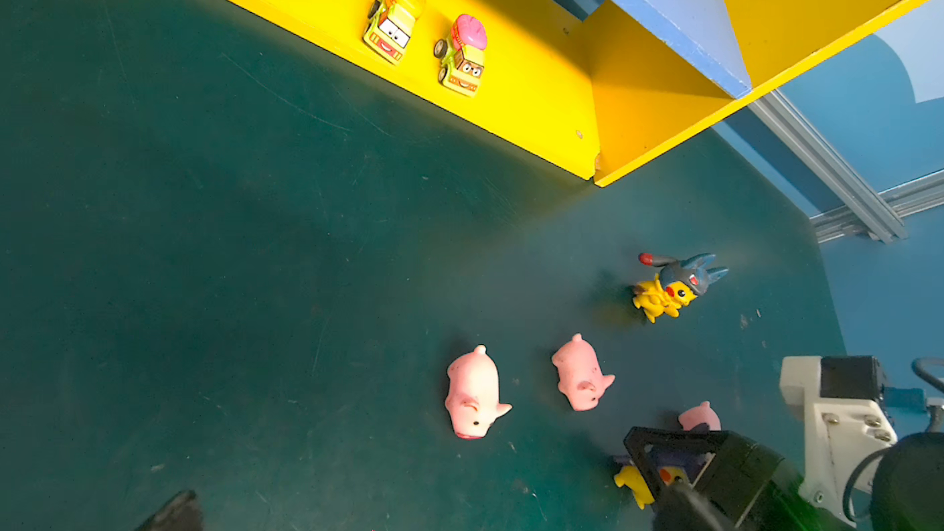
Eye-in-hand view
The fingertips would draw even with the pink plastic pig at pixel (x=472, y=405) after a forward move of 126 mm.
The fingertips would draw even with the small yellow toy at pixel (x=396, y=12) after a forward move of 266 mm.
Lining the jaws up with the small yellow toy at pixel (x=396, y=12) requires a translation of 22 mm to the left and 80 mm up.
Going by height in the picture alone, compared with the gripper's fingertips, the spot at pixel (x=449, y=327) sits higher.
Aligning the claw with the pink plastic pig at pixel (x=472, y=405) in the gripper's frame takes 23 mm to the right and 105 mm down.
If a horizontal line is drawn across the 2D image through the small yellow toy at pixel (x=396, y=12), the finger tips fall below it.
